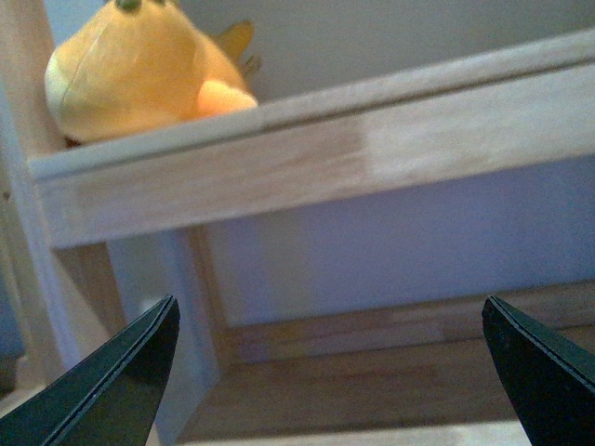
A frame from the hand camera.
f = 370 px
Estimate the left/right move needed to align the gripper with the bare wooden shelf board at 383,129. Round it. About 4 centimeters to the right.
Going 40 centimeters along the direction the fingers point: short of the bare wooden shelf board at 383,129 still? no
